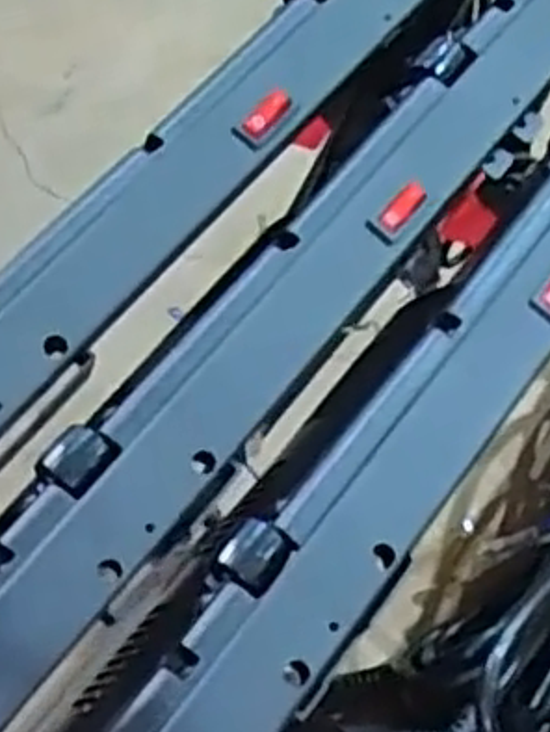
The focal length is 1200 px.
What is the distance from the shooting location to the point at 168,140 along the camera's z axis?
0.467 metres

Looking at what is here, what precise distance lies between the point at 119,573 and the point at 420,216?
0.180 meters

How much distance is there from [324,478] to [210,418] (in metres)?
0.044

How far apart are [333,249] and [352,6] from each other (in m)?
0.117

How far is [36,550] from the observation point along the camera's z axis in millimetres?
386

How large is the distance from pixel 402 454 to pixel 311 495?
1.40 inches

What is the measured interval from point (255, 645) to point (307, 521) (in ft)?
0.152

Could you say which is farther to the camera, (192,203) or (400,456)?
(192,203)

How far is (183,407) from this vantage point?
0.416 meters

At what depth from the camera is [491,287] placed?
1.500 feet

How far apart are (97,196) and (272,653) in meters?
0.181

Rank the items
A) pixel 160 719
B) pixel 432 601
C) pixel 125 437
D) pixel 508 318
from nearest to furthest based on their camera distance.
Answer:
pixel 160 719
pixel 125 437
pixel 508 318
pixel 432 601

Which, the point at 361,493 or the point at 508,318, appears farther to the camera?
the point at 508,318

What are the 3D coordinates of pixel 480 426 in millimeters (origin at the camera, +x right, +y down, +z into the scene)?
(73, 22, 431)

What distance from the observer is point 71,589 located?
0.386 m

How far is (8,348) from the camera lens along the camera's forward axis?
1.377ft

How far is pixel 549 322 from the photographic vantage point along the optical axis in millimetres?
453

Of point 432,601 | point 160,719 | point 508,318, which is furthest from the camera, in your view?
point 432,601

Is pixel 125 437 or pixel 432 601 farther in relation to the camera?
pixel 432 601

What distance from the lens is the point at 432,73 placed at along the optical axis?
499 mm

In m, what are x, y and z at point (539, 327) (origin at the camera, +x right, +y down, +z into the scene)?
(0.098, -0.014, 0.452)

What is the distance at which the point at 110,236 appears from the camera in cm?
44.7

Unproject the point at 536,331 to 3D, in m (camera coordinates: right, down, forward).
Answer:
(0.096, -0.013, 0.452)
